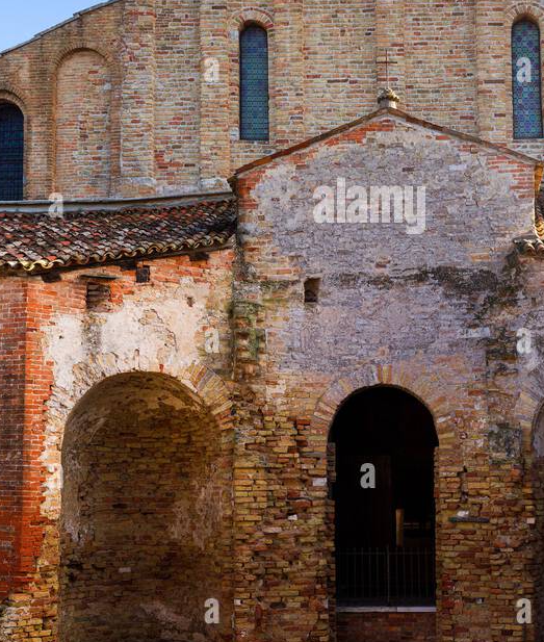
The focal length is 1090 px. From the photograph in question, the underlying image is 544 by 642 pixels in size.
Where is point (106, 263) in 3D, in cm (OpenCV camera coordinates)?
(-191, -68, 1287)

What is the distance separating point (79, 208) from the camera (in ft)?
55.4

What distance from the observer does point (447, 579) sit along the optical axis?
506 inches

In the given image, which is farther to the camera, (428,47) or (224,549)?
(428,47)

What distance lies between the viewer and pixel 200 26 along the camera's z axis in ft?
55.0

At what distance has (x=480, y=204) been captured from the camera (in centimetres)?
1303

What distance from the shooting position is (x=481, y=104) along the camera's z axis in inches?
633

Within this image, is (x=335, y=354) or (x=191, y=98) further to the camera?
(x=191, y=98)

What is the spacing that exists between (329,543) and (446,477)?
161 centimetres

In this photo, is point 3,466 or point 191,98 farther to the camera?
point 191,98

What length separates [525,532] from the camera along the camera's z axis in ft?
41.5

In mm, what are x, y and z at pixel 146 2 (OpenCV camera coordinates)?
(-1960, -4967, 16941)

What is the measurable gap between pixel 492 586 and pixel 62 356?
18.5 feet

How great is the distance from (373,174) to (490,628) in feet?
18.3

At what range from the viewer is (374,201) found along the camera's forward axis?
13.3 meters

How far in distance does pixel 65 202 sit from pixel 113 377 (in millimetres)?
4646

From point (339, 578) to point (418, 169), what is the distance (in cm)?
563

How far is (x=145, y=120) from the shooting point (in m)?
16.8

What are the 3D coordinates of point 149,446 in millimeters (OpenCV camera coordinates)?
(-1572, 1617, 14417)

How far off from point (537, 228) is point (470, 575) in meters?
4.27

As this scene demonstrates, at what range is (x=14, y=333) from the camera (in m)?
12.5
